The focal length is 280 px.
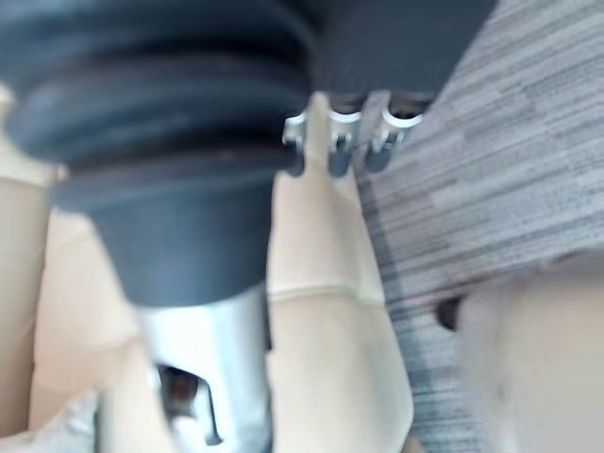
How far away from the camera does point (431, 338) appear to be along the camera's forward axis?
55.0 centimetres

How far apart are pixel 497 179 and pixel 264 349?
2.180 feet

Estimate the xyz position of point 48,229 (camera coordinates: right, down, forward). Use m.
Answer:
(-0.538, -0.017, 0.622)

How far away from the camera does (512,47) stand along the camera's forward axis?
0.61 m

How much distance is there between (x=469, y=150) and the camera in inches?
23.70

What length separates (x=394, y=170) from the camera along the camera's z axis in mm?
672

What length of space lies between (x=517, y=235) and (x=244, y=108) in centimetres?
64.2

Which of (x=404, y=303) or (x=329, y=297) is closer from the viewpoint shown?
(x=329, y=297)

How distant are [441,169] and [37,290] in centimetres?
87.7

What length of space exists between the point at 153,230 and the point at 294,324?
0.842 feet

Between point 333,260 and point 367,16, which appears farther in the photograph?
point 333,260

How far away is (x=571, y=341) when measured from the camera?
203mm

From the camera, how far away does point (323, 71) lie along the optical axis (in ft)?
0.19

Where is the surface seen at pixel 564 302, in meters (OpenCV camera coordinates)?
(0.211, 0.051, 0.218)

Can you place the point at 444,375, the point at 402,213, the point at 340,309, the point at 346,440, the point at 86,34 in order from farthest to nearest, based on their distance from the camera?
the point at 402,213 > the point at 444,375 > the point at 340,309 > the point at 346,440 > the point at 86,34

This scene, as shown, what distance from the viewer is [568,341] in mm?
204

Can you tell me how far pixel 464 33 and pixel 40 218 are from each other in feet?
2.67

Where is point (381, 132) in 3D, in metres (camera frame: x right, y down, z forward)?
(0.042, -0.050, 0.135)

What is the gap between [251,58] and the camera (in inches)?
1.60

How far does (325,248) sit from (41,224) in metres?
0.65

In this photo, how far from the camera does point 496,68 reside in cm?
61.5

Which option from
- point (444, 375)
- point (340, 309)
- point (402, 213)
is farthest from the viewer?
point (402, 213)

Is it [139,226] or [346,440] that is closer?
[139,226]
